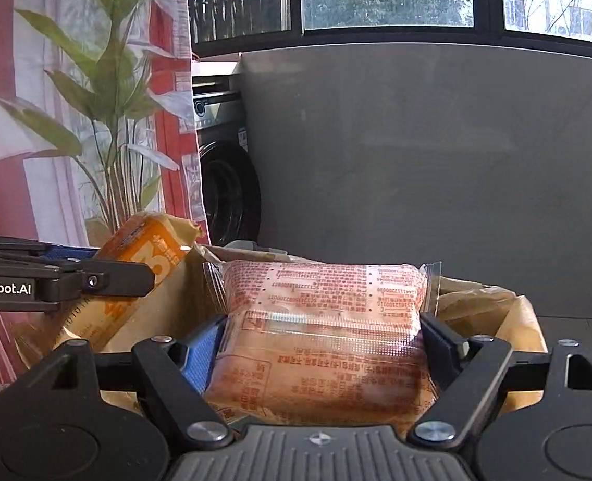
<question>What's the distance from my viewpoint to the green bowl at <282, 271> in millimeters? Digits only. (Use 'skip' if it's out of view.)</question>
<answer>skip</answer>
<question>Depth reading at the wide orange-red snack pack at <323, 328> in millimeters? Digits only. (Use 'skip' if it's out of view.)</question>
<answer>120</answer>
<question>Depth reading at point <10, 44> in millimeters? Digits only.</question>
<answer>388</answer>
